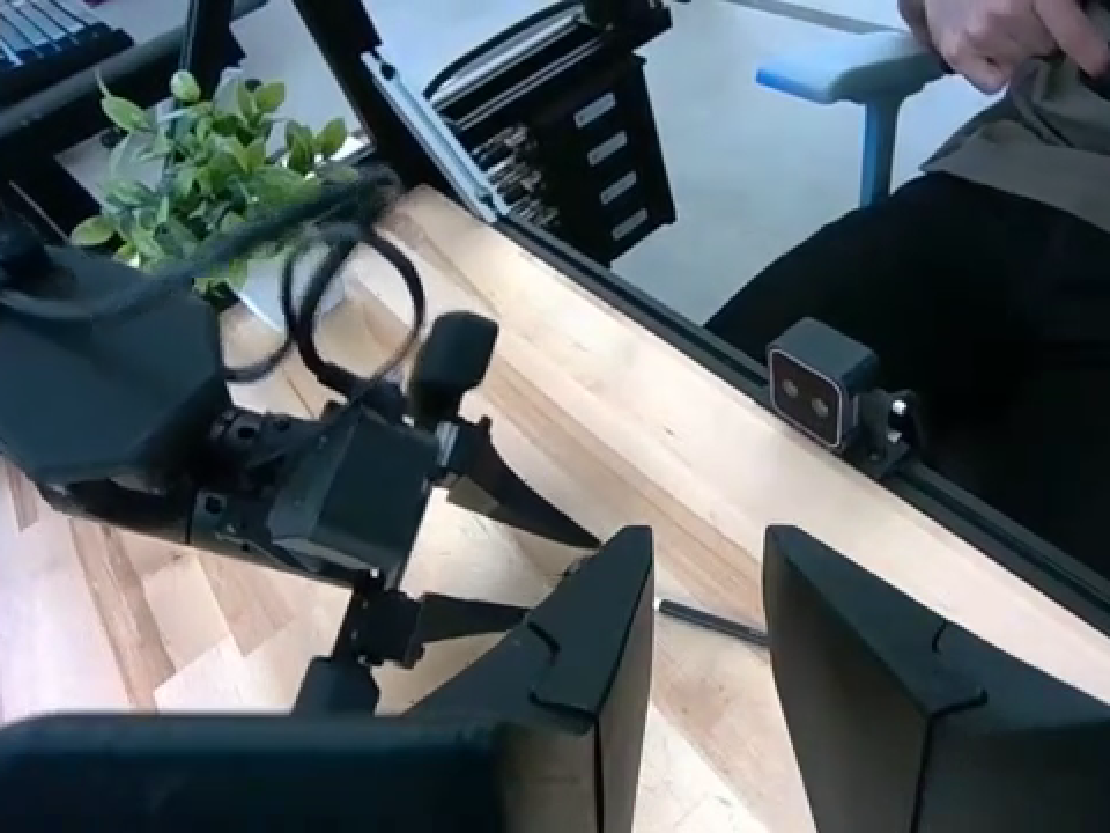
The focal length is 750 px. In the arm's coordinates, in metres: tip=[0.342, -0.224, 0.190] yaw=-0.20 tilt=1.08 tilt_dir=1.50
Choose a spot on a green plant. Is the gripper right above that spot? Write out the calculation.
Green plant: pixel (223, 183)
Where the gripper would land: below the image
Gap right in the image ≈ -0.283 m
Gap up in the image ≈ 0.332 m
Image right, in the arm's axes = (cos(yaw), sin(yaw)) = (cos(-0.20), sin(-0.20)) = (0.980, -0.199)
Image up, in the arm's axes = (-sin(yaw), cos(yaw)) = (0.199, 0.980)
Move = gap right × image right + gap up × image up = -0.283 × (0.980, -0.199) + 0.332 × (0.199, 0.980) = (-0.211, 0.382) m
New position = tip + move = (0.342, -0.224) + (-0.211, 0.382) = (0.131, 0.158) m
Length of the move = √((-0.211)² + 0.382²) = 0.436 m
Lined up (within 0.02 m)? 0.436 ≥ 0.02, so no
